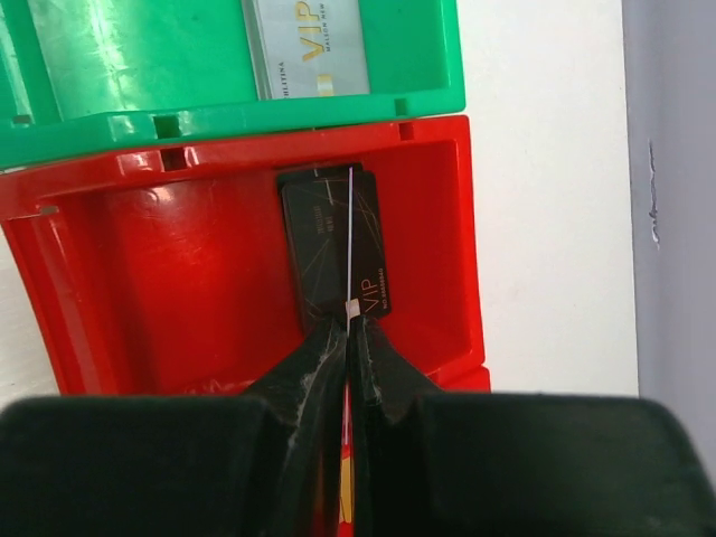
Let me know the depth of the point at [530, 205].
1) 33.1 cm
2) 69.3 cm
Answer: 1)
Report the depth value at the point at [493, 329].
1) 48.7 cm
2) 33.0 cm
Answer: 2)
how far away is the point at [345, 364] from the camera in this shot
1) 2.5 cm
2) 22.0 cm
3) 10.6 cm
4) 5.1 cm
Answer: 3)
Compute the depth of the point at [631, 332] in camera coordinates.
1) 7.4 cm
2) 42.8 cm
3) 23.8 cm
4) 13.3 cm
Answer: 2)
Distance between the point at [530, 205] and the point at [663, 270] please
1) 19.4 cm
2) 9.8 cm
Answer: 1)
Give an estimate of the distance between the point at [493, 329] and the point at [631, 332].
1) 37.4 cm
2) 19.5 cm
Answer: 2)
